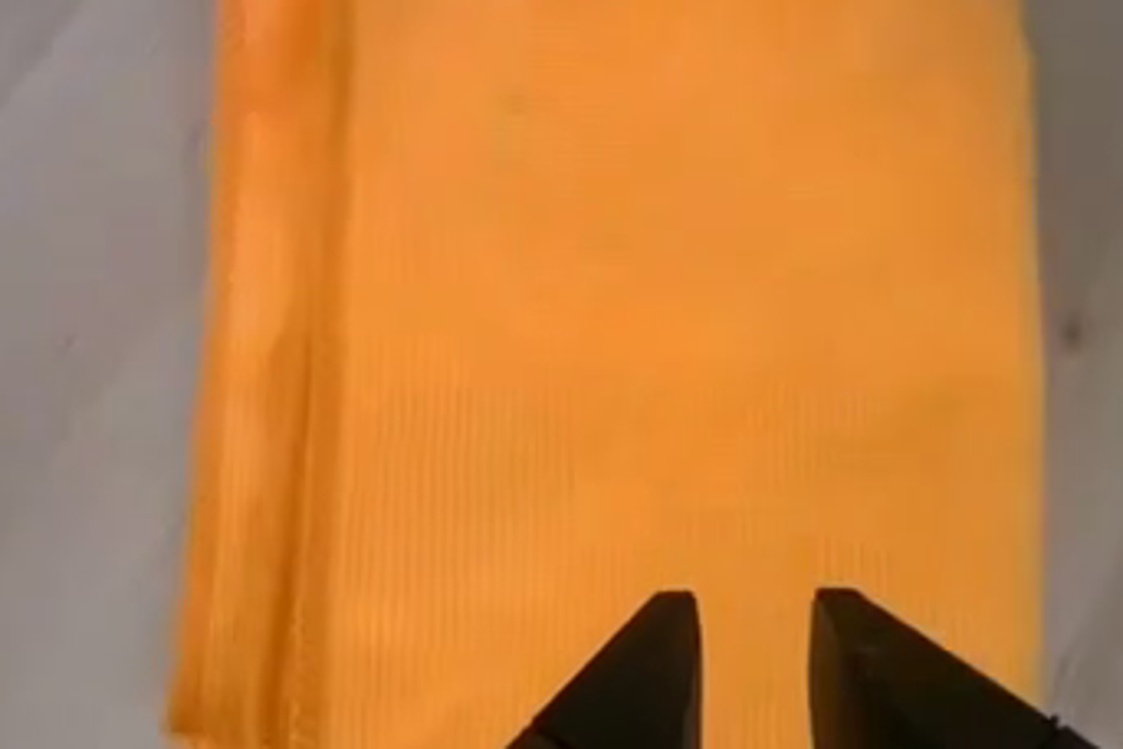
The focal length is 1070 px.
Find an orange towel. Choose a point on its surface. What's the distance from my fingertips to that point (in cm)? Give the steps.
Where the fingertips would meet: at (738, 650), depth ≈ 11.0 cm
Orange towel: at (625, 303), depth ≈ 20.7 cm
Ahead = object depth − fingertip depth = 20.7 − 11.0 = 9.7 cm
Right of the fingertips ≈ -1.3 cm
Down from the fingertips ≈ -5.0 cm
Total distance = √(ahead² + right² + down²) = √(9.7² + (-1.3)² + (-5.0)²) = 11.0 cm
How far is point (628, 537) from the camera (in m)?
0.20
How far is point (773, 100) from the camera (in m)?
0.21
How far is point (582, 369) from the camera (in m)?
0.20
